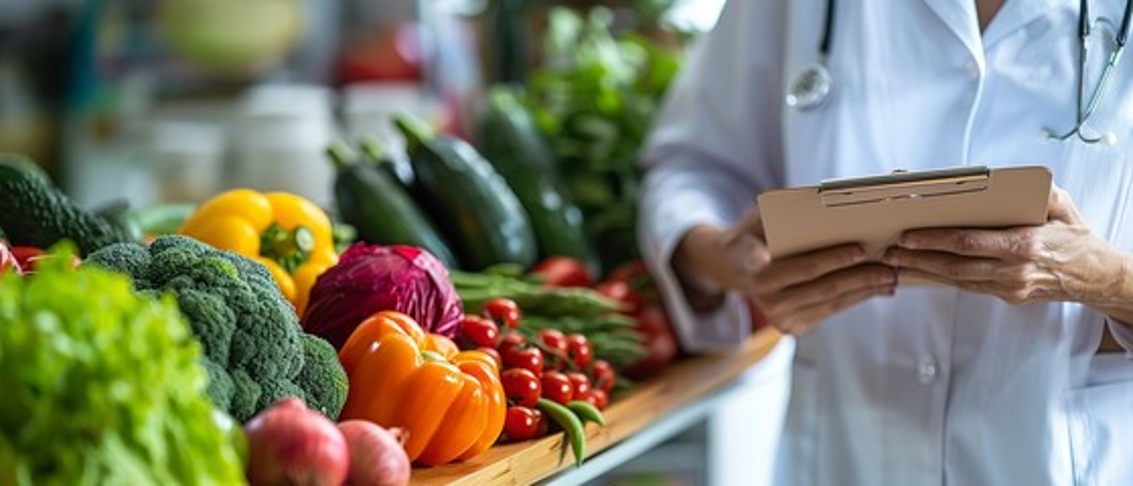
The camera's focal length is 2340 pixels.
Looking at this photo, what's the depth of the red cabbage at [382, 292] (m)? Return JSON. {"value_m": 1.68}
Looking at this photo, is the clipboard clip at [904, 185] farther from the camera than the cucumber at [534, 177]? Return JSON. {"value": false}
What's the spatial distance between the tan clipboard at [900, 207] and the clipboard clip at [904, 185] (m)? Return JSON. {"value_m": 0.04}
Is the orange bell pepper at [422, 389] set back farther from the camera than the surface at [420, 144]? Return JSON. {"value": false}
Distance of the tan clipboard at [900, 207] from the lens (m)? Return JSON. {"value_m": 1.62}
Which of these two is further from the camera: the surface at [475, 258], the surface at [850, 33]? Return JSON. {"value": "surface at [475, 258]"}
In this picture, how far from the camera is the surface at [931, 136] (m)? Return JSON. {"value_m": 1.81}
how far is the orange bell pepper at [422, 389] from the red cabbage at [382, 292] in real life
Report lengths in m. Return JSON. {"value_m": 0.14}
